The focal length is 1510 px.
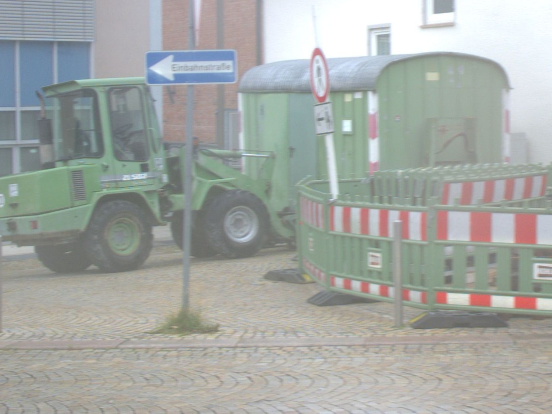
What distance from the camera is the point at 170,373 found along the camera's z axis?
1161 centimetres

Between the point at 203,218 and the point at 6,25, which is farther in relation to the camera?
the point at 6,25

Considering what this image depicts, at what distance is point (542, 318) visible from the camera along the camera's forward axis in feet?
41.6

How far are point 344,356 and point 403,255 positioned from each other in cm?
193

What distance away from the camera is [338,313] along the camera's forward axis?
48.4 feet

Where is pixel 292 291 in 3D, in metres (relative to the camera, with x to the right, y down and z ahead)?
(0.19, 0.93, 16.72)

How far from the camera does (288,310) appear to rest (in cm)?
1500

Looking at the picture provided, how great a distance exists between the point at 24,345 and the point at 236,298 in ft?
11.4

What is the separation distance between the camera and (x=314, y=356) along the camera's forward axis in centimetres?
1198

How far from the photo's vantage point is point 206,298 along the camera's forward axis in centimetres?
1622

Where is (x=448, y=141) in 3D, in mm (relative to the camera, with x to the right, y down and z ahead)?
(2343, -879, 20394)

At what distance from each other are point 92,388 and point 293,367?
5.52 ft

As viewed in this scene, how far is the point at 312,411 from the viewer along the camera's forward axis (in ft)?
32.2

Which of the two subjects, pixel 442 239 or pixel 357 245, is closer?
pixel 442 239

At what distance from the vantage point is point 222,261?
2156cm

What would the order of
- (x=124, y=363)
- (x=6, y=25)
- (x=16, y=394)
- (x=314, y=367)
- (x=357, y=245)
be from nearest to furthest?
(x=16, y=394)
(x=314, y=367)
(x=124, y=363)
(x=357, y=245)
(x=6, y=25)

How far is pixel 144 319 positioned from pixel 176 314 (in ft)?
1.36

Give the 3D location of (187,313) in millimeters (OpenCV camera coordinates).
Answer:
(-890, 1062, 15151)

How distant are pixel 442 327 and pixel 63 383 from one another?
3439 millimetres

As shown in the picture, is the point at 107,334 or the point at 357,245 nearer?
the point at 107,334

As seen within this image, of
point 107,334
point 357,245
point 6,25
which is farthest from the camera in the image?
point 6,25

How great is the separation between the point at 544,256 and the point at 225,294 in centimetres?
487

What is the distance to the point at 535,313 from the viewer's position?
12.7 m
